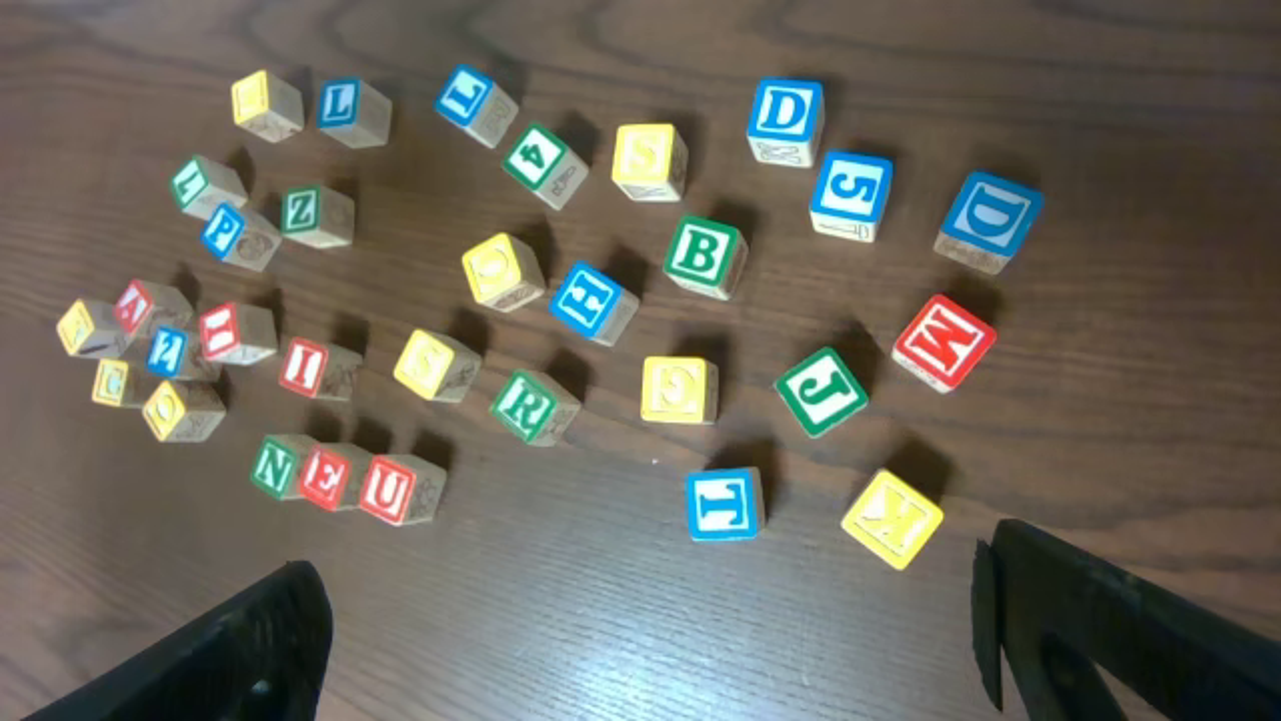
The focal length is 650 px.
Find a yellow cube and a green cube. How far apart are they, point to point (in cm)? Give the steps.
Yellow cube: at (891, 521), depth ≈ 26.7 cm
Green cube: at (705, 263), depth ≈ 30.7 cm
Difference across the image ≈ 13.4 cm
Depth difference = 30.7 − 26.7 = 4.0 cm
Total distance = √(difference across the image² + depth difference²) = √(13.4² + 4.0²) = 14.0 cm
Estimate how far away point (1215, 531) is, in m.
0.255
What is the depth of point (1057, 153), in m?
0.291
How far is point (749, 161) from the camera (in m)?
0.338
